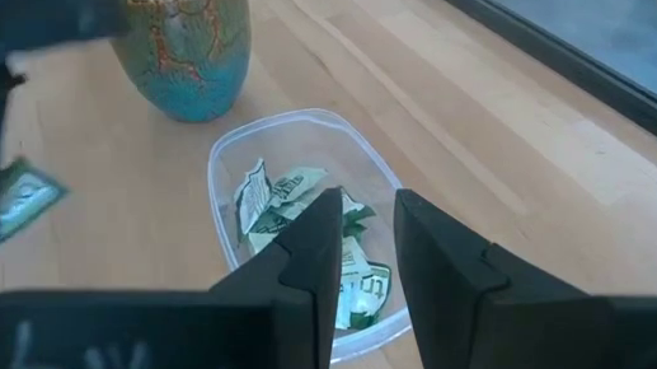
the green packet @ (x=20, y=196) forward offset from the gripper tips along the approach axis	87 mm
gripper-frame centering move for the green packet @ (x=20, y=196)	left by 167 mm, down by 40 mm
